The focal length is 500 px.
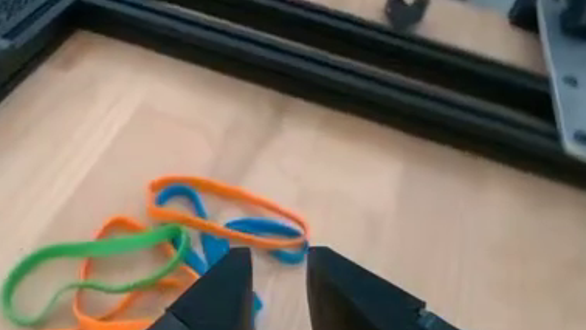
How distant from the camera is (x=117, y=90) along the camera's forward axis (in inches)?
10.47

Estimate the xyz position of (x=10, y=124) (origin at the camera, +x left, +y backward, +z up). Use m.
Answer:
(0.139, -0.233, 0.020)

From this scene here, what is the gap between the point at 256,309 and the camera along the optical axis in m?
0.195

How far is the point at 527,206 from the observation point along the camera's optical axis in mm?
272

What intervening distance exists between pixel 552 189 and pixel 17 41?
0.959 ft

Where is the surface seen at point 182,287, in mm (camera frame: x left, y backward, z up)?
(44, -191, -48)

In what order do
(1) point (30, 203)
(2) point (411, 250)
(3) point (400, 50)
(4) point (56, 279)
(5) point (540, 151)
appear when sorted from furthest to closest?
(3) point (400, 50) > (5) point (540, 151) > (2) point (411, 250) > (1) point (30, 203) > (4) point (56, 279)

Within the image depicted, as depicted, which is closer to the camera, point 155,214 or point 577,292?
point 155,214

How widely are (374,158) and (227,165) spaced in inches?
3.12

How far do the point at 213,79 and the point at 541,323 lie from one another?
20.3cm

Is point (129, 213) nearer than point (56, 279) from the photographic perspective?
No

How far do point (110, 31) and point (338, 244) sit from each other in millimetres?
185

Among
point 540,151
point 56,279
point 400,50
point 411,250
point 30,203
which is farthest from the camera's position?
point 400,50

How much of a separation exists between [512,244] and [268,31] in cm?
18.7

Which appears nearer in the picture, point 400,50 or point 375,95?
point 375,95

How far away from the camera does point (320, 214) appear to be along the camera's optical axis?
0.782 feet

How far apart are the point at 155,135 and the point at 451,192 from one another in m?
0.154

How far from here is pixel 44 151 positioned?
0.228 meters

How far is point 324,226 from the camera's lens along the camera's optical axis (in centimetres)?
23.4

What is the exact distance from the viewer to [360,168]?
0.872ft

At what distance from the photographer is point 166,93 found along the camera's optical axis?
0.272 m

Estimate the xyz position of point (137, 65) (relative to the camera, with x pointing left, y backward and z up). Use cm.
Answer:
(9.0, -28.4, 5.7)

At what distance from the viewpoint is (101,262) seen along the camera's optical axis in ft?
0.632
